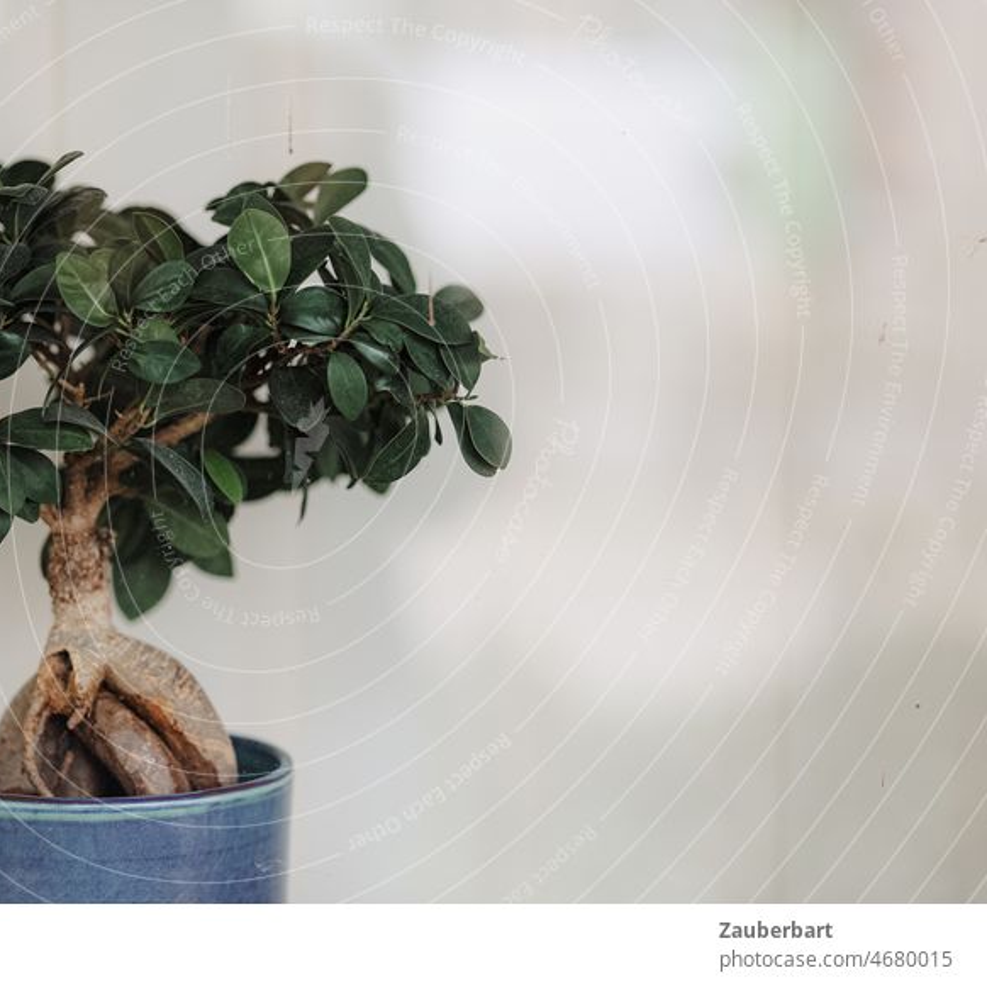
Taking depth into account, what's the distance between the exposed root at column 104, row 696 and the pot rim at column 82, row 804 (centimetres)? 5.6 cm
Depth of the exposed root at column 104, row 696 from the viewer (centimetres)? 80.0 cm
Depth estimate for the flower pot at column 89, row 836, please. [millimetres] 758 mm
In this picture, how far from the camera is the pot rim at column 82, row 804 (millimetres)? 755 mm
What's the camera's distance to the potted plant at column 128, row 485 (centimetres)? 82.0 cm
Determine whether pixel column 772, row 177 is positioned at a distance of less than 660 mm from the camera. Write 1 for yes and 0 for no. 0
